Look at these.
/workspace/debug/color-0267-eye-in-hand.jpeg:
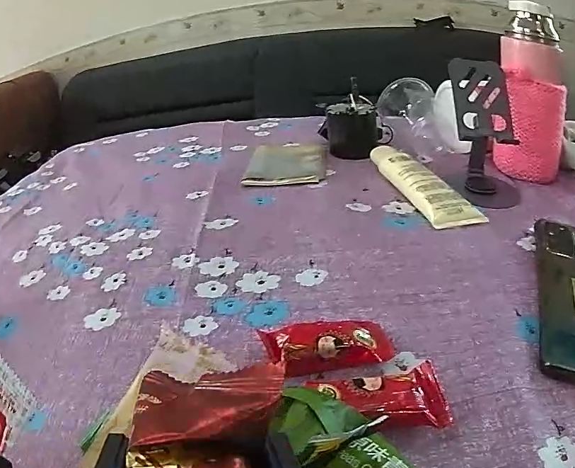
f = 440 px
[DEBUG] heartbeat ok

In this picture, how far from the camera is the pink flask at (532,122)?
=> 37 cm
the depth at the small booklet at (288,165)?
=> 46 cm
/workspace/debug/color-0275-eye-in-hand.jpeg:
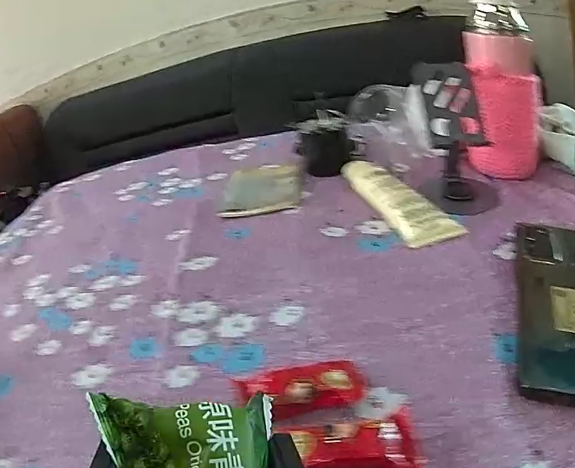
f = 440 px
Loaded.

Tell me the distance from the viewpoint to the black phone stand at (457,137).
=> 37 cm
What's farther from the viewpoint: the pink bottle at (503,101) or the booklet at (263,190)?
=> the booklet
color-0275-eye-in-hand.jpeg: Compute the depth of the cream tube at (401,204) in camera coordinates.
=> 36 cm
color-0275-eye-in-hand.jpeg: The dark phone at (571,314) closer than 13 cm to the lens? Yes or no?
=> no
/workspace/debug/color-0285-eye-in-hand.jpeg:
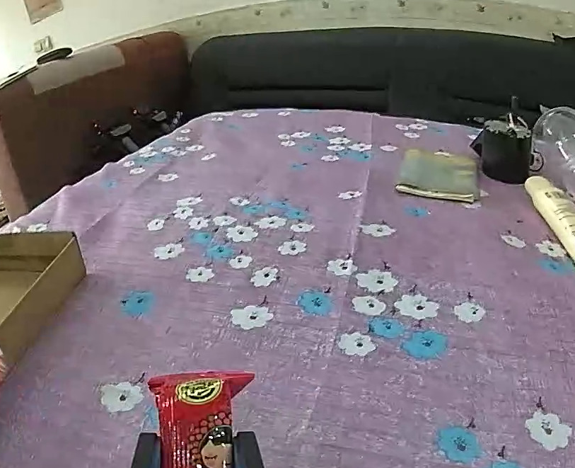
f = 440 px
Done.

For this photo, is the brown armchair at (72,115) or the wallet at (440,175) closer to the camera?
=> the wallet
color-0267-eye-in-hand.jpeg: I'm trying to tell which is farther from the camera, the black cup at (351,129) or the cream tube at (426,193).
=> the black cup
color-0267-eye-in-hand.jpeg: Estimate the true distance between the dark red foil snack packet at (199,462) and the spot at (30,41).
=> 216 cm
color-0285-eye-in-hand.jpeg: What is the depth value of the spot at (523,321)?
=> 24 cm
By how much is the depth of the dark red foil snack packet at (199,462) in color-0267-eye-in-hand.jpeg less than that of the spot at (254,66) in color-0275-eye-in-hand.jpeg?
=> 131 cm
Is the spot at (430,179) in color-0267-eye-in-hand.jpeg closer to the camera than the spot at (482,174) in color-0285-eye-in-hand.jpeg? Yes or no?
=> yes
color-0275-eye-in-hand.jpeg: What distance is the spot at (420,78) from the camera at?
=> 37 cm
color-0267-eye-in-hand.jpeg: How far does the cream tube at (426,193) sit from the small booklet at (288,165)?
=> 16 cm
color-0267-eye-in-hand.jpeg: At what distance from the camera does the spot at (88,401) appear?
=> 20 cm
